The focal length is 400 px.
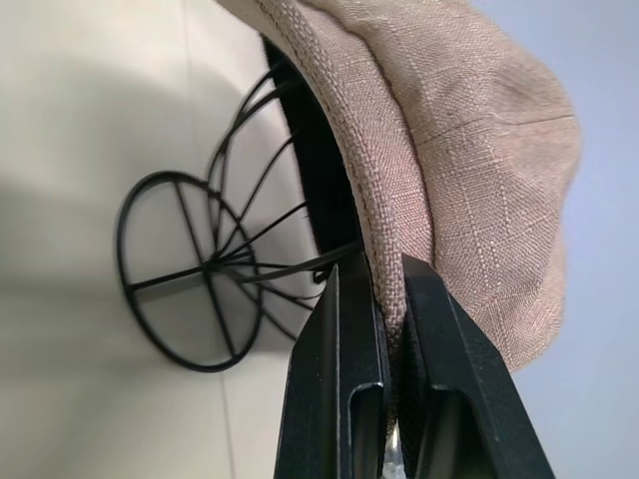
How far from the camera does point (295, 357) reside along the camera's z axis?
63 mm

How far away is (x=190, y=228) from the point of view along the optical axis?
0.259 meters

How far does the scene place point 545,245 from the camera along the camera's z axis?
0.349ft

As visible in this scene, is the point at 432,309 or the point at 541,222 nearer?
the point at 432,309

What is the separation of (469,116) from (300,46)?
0.049 metres

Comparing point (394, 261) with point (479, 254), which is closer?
point (394, 261)

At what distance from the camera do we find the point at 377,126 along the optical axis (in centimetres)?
9.9

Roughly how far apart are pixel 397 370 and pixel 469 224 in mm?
49

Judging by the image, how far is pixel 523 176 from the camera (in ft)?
0.342

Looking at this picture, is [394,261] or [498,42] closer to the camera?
[394,261]

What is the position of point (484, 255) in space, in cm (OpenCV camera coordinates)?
(4.4, 0.4, 10.1)

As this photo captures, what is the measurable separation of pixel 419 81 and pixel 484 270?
52 mm

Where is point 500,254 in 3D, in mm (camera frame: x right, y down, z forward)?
(48, 4, 102)

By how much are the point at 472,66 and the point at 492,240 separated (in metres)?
0.049

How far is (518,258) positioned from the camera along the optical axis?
103 mm

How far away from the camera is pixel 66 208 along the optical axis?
0.189 metres

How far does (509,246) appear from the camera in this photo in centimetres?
10.2

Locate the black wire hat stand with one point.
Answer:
(199, 269)
